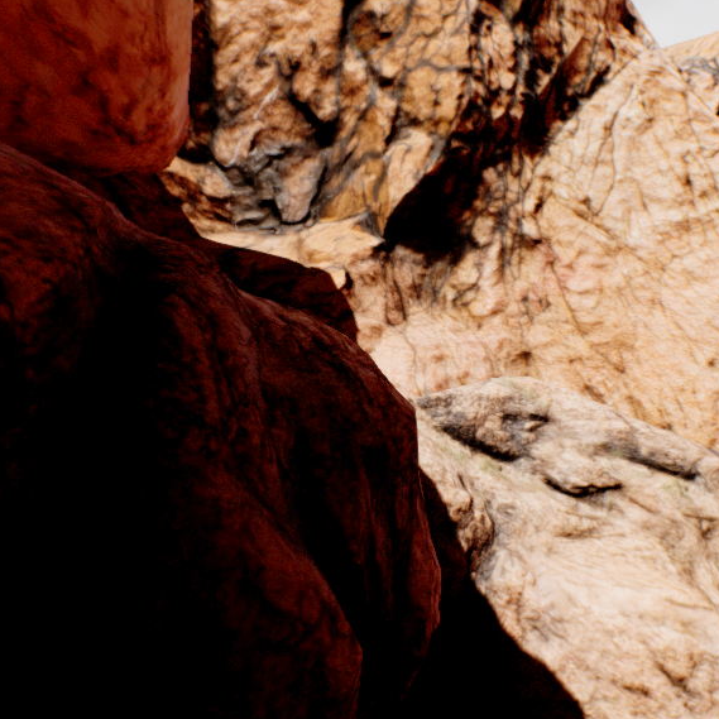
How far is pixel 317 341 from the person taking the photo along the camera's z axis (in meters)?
4.23

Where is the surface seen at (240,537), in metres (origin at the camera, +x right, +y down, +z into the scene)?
(-0.60, 0.90, 2.01)

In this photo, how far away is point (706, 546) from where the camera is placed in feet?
20.5

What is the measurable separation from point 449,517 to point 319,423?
13.7 ft

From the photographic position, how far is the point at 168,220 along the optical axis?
1213cm

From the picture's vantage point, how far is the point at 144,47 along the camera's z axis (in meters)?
5.17

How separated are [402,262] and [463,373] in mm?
4598

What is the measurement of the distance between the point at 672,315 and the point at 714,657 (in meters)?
11.7

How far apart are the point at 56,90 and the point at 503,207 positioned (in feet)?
41.1

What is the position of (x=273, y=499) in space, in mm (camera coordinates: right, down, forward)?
(-529, 863, 2463)

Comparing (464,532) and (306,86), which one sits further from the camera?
(306,86)

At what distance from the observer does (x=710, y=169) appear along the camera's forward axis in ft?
52.8

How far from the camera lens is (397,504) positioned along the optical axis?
329 cm

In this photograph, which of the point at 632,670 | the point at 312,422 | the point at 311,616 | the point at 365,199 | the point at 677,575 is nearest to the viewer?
the point at 311,616

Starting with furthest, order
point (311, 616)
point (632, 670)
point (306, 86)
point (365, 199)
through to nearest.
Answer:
point (306, 86) → point (365, 199) → point (632, 670) → point (311, 616)

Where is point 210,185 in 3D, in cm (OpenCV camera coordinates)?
(-526, -612, 1437)

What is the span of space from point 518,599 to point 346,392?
519cm

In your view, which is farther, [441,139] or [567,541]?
[441,139]

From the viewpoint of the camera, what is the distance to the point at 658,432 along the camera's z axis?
724 cm

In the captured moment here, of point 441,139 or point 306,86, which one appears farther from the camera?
point 306,86

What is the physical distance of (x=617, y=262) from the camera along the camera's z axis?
14446 millimetres

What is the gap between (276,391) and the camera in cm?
324

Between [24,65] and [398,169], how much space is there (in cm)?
1034
